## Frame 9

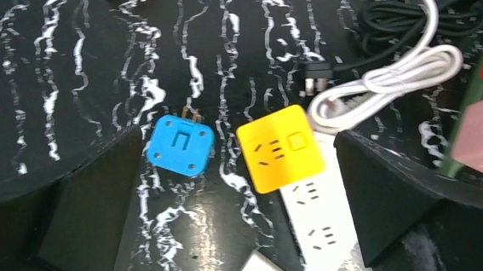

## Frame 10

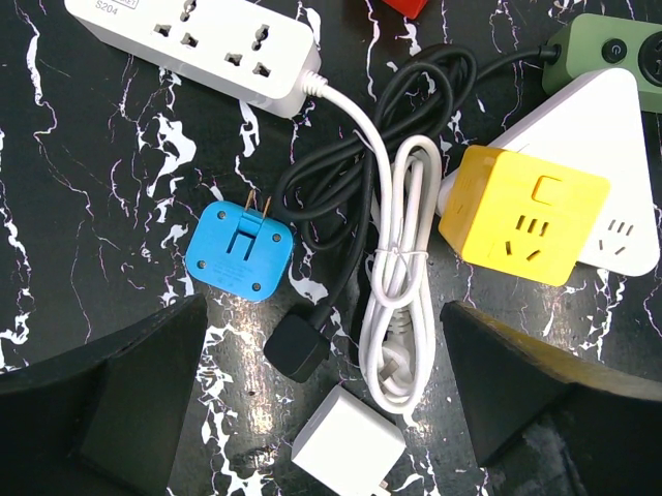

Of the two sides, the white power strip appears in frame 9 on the right.
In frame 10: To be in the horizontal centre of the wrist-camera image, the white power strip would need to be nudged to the right.
